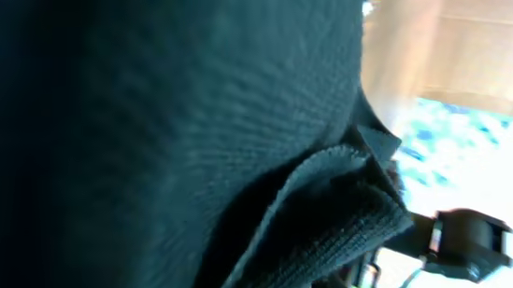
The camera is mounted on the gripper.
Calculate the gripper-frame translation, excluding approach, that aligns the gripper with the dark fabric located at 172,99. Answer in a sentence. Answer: To point right at the dark fabric located at 172,99, I need to shift 18 millimetres to the left and 61 millimetres up.
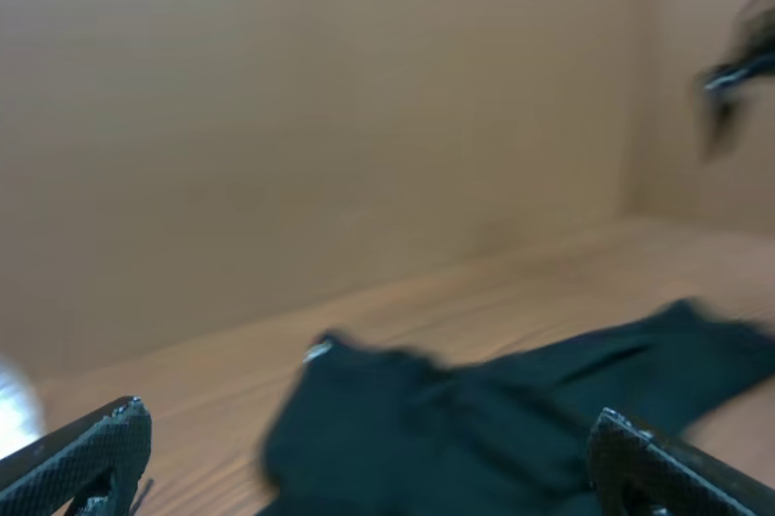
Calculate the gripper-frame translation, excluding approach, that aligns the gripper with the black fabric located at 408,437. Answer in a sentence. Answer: To point right at the black fabric located at 408,437, I need to shift 29 millimetres to the right and 241 millimetres down.
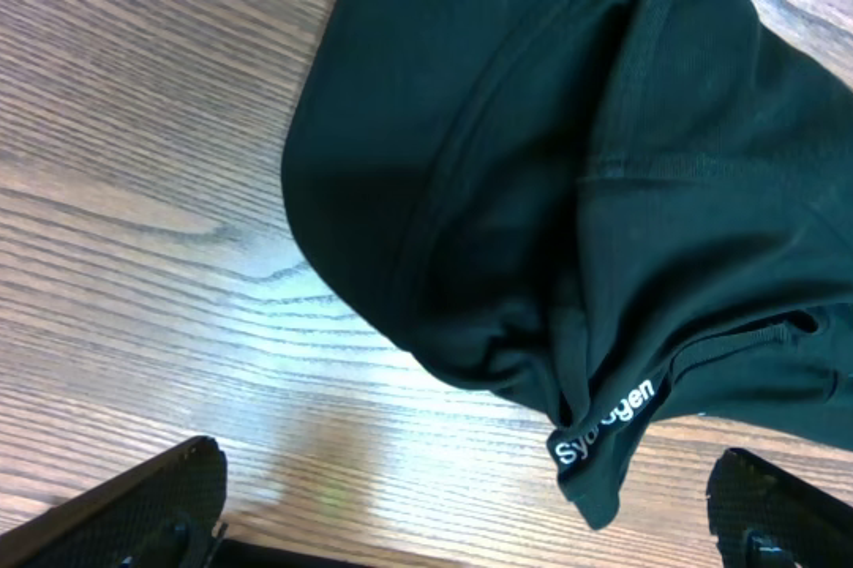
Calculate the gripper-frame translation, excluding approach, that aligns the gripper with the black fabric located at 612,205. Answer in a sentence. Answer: To point right at the black fabric located at 612,205, I need to shift 51 millimetres to the right and 17 millimetres up.
